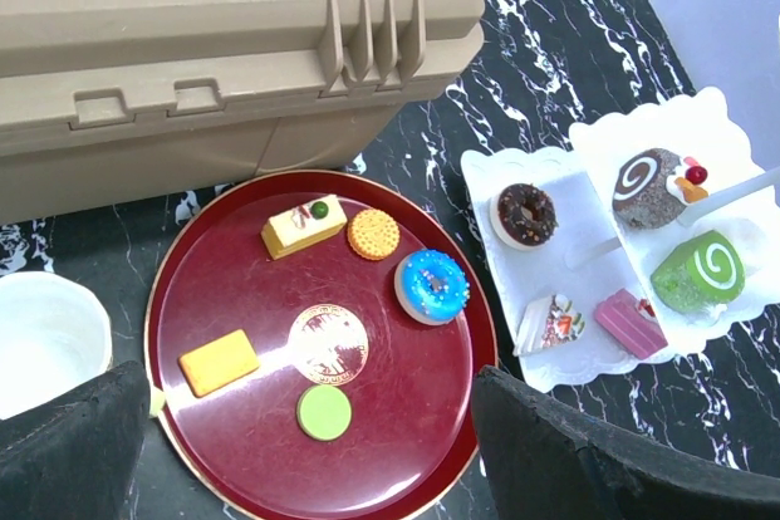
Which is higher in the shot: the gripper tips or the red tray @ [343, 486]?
The gripper tips.
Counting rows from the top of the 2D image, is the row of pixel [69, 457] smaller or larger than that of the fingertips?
Larger.
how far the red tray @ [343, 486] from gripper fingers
0.312 meters.
